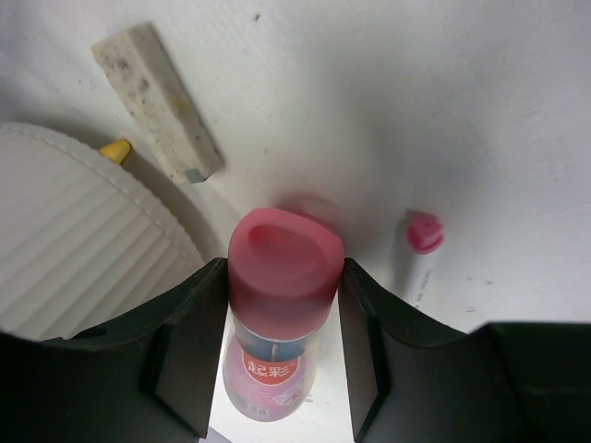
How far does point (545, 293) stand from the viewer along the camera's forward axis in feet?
0.41

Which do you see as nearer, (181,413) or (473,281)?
(181,413)

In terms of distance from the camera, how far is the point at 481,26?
0.272ft

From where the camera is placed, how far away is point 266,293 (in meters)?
0.12

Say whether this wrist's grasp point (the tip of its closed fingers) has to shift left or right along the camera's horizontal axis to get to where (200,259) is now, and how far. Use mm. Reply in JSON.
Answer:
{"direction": "left", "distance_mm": 38}

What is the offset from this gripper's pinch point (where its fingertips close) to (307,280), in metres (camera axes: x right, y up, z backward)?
(0.009, -0.002, 0.024)

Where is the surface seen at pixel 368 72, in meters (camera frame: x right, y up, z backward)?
(0.020, 0.042, -0.099)

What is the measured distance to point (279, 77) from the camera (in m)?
0.11

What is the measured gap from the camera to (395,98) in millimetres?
101

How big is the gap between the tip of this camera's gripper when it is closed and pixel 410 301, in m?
0.06

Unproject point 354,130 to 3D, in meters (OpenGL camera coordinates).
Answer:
(0.017, 0.030, -0.112)

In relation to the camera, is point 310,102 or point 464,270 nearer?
point 310,102

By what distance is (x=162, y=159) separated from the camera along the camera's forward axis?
13.8 centimetres

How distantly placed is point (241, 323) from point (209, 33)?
101mm

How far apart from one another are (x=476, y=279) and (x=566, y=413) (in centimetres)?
11.3

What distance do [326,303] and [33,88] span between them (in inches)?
6.10

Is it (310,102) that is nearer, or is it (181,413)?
(181,413)

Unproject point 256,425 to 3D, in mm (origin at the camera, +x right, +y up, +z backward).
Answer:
(-43, -205, -368)

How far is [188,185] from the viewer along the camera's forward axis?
15.9 cm

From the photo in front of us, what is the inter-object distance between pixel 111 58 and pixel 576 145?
13.9 centimetres

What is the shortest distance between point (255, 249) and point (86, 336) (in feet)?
0.22

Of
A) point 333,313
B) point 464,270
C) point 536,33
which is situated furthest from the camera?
point 333,313

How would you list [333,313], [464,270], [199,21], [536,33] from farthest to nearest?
[333,313]
[464,270]
[199,21]
[536,33]

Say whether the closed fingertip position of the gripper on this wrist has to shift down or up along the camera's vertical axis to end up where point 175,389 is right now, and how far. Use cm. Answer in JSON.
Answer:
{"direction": "down", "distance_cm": 2.1}

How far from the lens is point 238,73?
0.11 meters

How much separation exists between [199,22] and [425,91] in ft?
0.23

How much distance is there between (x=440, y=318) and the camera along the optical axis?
155 millimetres
